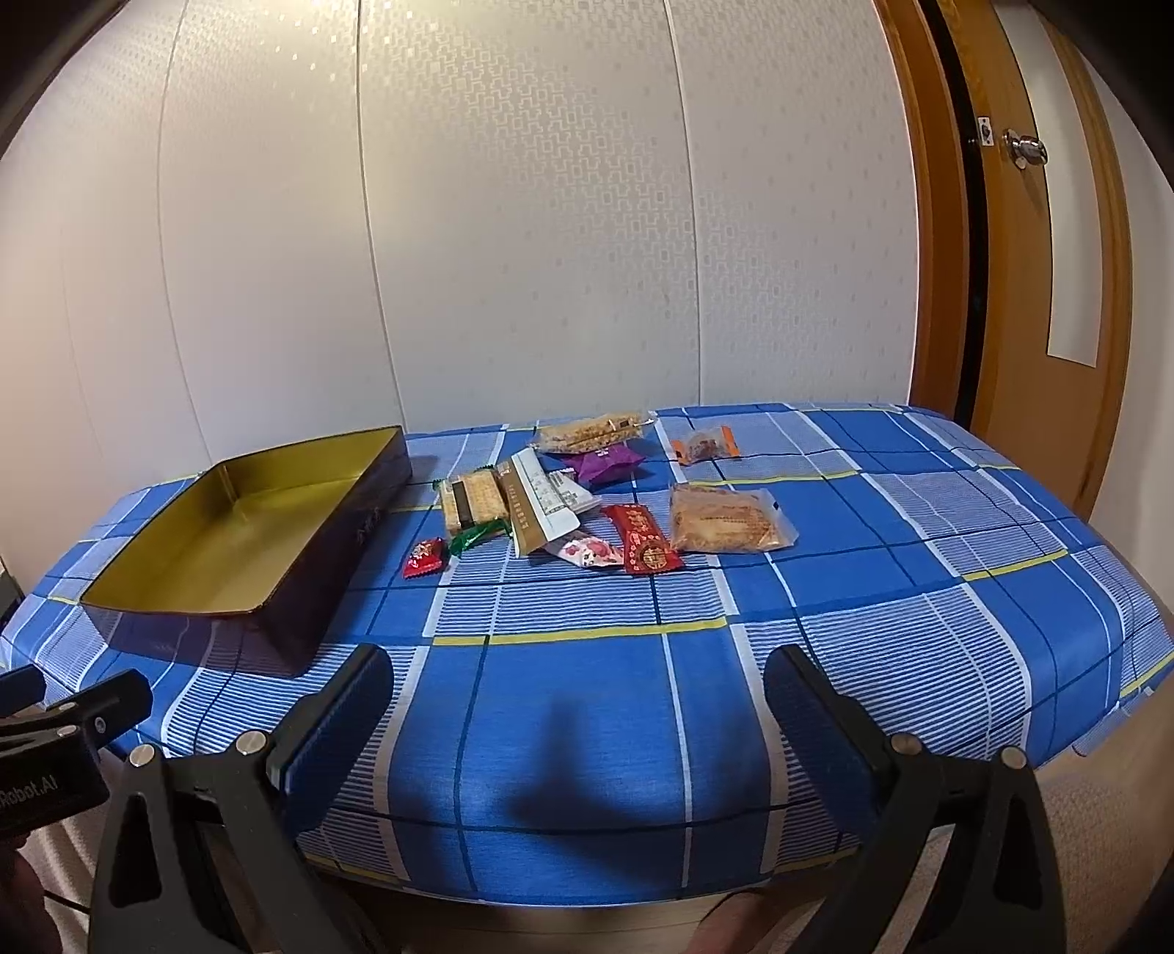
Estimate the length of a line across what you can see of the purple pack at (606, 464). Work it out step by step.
Real size ≈ 5.6 cm
Opposite edges: (576, 473), (642, 455)
Size in pixels = √((642 - 576)² + (473 - 455)²) = 68 px
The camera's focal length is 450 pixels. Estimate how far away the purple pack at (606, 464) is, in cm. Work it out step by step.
Depth = focal length × real size / size in pixels = 450 × 5.6 / 68 = 37.1 cm
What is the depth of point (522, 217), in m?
0.44
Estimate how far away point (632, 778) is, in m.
0.16
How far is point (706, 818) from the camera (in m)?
0.14
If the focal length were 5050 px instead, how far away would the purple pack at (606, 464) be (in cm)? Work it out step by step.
Depth = focal length × real size / size in pixels = 5050 × 5.6 / 68 = 415.9 cm
